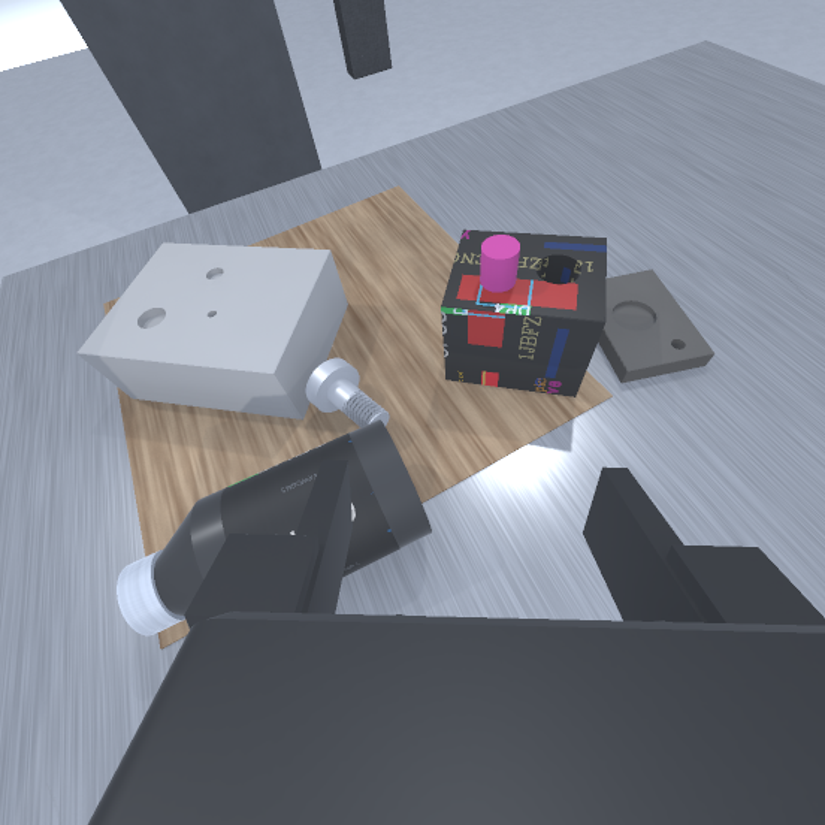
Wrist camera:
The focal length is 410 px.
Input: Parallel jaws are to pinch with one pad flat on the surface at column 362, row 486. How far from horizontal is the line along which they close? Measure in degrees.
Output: 72°
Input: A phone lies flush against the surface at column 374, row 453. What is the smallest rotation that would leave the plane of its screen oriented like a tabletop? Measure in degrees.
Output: 4°
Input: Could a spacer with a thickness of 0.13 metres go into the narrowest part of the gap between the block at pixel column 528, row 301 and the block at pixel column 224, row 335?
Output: no
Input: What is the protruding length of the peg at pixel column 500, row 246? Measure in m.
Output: 0.02 metres
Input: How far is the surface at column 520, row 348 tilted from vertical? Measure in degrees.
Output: 0°
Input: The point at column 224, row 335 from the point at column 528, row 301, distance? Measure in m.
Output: 0.16 metres
